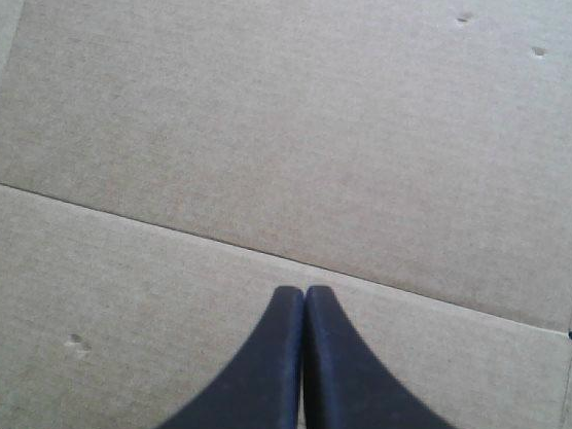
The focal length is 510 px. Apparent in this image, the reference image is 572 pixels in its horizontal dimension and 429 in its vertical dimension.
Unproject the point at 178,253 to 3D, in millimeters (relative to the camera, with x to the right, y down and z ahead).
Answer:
(-50, 18, 242)

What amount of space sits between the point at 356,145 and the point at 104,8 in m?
0.156

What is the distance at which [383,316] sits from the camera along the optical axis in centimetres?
22.6

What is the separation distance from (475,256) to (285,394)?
7.00 inches

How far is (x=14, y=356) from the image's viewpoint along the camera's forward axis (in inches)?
9.15

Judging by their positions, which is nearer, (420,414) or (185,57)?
(420,414)

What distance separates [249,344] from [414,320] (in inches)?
5.84

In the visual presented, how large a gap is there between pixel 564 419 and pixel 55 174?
0.252 meters

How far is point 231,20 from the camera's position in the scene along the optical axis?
26.7cm

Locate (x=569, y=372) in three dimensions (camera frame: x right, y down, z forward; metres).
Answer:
(0.118, 0.066, 0.214)

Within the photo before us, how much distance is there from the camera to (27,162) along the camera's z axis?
257 millimetres

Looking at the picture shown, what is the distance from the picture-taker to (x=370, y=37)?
26.0 centimetres

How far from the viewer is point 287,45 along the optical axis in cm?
26.2

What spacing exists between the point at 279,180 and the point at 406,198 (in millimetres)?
63

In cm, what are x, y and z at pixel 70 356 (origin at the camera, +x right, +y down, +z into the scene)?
(-9.4, 6.2, 23.1)

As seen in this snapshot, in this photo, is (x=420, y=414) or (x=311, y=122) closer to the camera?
(x=420, y=414)

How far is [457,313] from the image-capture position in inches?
8.85

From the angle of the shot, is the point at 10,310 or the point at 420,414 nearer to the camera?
the point at 420,414

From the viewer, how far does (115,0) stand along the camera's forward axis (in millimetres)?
274

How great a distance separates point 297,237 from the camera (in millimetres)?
239

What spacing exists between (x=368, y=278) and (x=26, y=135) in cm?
18.5
